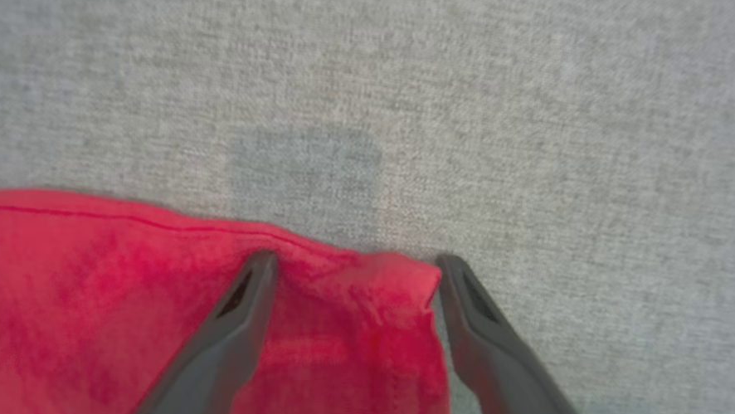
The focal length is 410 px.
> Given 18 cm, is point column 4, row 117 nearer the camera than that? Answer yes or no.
Yes.
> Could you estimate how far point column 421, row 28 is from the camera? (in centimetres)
9.7
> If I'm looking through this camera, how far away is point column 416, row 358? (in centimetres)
9.5
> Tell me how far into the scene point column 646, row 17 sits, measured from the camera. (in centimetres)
10.4
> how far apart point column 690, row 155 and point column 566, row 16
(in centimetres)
4.8
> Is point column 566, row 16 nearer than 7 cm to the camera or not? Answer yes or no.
No.
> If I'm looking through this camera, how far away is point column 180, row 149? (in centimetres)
9.2
